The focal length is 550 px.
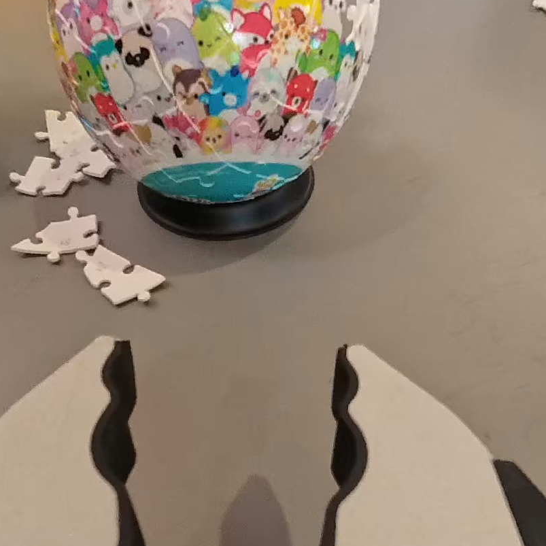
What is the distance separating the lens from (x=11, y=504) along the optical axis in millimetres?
72

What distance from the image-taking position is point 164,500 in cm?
17.5

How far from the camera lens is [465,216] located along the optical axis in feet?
0.92

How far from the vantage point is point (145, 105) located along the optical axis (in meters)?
0.21

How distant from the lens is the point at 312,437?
194mm
